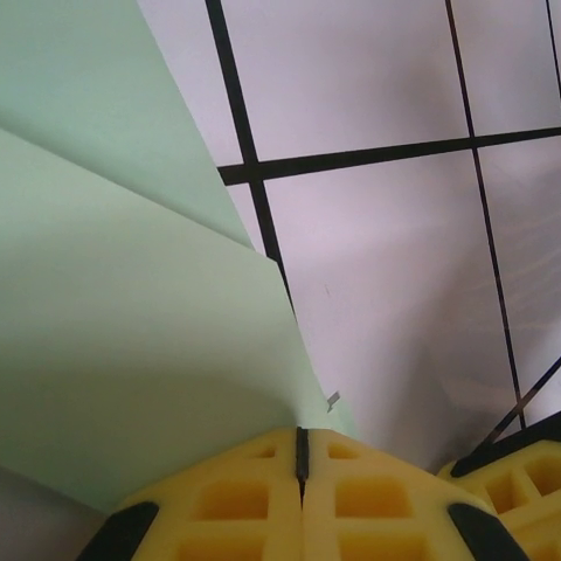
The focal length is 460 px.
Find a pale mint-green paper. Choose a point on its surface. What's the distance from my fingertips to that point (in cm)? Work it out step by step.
Where the fingertips would meet: pixel (302, 451), depth: about 9.4 cm
Pale mint-green paper: pixel (109, 341), depth: about 7.5 cm
Forward = object depth - fingertip depth = 7.5 - 9.4 = -1.9 cm
Right of the fingertips: about -3.2 cm
Down from the fingertips: about -2.5 cm
Distance = sqrt(forward^2 + right^2 + down^2) = sqrt((-1.9)^2 + (-3.2)^2 + (-2.5)^2) = 4.5 cm
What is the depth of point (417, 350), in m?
0.134
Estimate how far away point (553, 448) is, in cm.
11.5
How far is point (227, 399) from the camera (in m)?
0.090
